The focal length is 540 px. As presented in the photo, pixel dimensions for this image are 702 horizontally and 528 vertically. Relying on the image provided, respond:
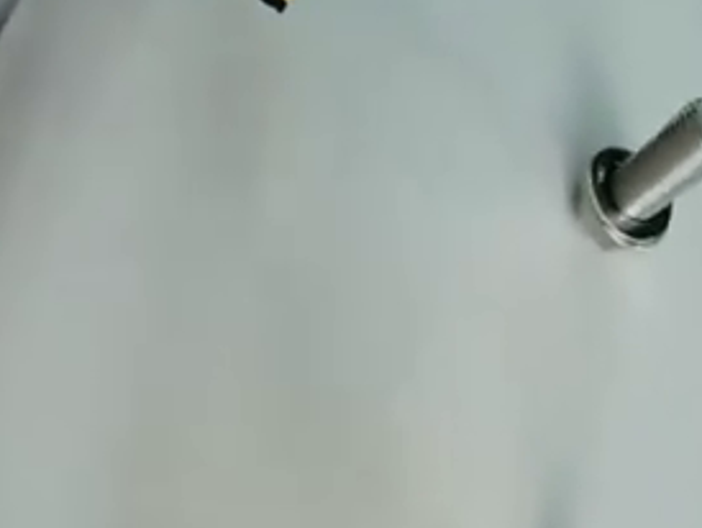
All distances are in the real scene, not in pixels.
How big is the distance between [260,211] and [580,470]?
0.443ft

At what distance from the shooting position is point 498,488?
15.3 cm

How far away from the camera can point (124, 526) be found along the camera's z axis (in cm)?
14.2

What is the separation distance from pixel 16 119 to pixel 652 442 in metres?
0.270

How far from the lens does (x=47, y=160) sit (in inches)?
7.11

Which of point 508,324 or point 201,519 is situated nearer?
point 201,519

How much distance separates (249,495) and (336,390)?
41 mm

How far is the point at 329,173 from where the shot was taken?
18.3 centimetres

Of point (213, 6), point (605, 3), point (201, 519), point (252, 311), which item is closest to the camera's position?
point (201, 519)

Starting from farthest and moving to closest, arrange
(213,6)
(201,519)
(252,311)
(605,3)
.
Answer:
(605,3) → (213,6) → (252,311) → (201,519)

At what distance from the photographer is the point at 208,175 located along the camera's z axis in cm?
18.1

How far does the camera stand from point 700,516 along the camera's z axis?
0.154 meters

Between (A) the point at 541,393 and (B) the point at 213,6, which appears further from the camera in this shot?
(B) the point at 213,6

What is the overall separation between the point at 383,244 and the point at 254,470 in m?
0.081

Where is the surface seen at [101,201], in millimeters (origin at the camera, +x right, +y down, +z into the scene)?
(-86, -24, 176)

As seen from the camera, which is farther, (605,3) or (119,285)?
(605,3)

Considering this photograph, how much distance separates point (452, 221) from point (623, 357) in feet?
0.249

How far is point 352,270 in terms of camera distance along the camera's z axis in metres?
0.173

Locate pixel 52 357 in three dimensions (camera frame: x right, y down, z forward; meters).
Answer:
(-0.098, 0.028, 0.157)

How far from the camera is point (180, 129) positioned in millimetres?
186

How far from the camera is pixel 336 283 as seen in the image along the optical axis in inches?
6.73

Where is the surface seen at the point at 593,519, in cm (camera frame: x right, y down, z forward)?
(8.1, 8.0, 15.2)

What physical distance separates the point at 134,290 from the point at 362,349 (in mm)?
76
